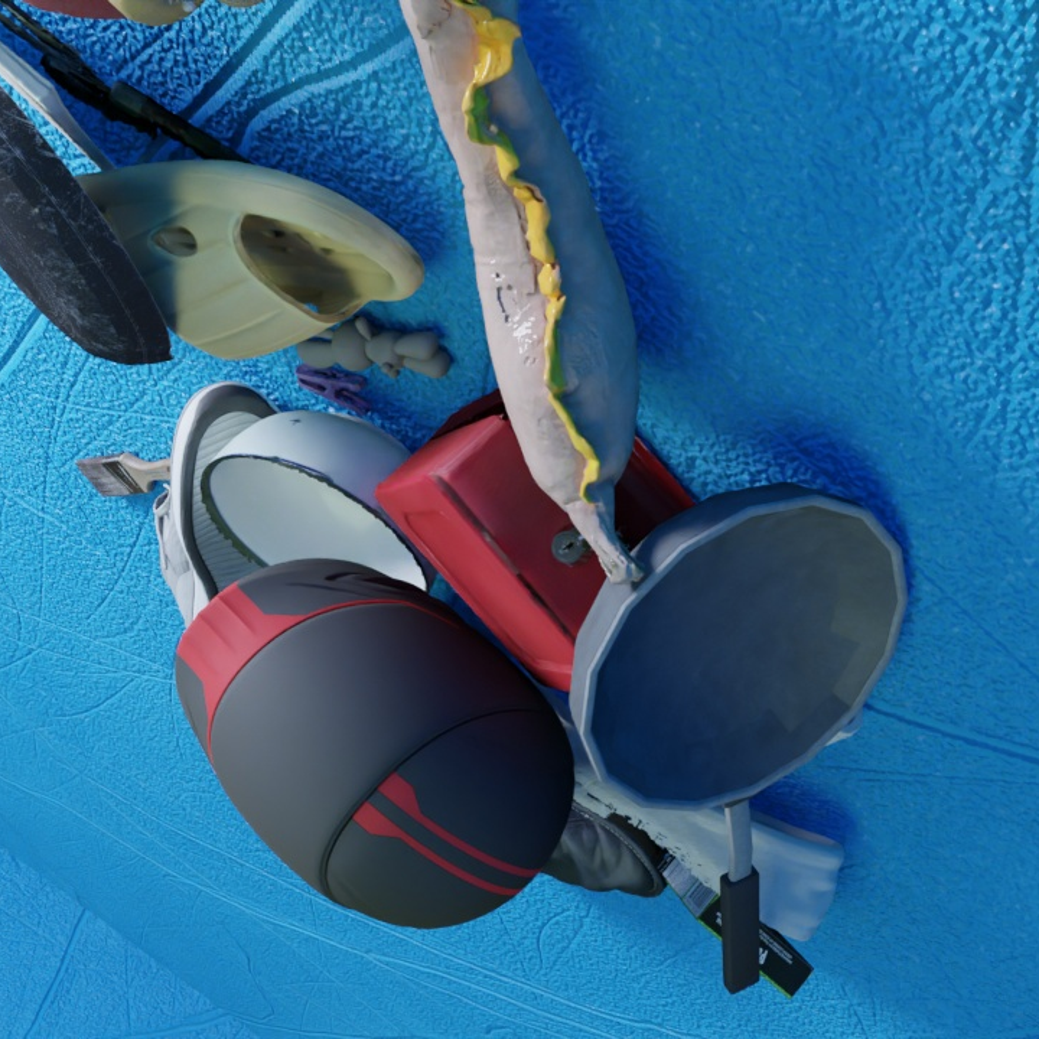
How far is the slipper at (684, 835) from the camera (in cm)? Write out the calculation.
Opposite edges: (543, 690), (843, 853)
True span across the line of sight ≈ 22.0 cm
Span in pixels = √((843 - 543)² + (853 - 690)²) = 341 px
Focal length ≈ 1320 px
Distance = focal length × true span / span in pixels = 1320 × 22.0 / 341 = 85.2 cm
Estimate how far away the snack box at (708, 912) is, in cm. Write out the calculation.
Opposite edges: (662, 860), (803, 983)
True span across the line of sight ≈ 12.7 cm
Span in pixels = √((803 - 662)² + (983 - 860)²) = 187 px
Distance = focal length × true span / span in pixels = 1320 × 12.7 / 187 = 89.6 cm
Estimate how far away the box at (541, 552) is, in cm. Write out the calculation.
Opposite edges: (377, 487), (570, 681)
True span across the line of sight ≈ 14.6 cm
Span in pixels = √((570 - 377)² + (681 - 487)²) = 274 px
Distance = focal length × true span / span in pixels = 1320 × 14.6 / 274 = 70.3 cm
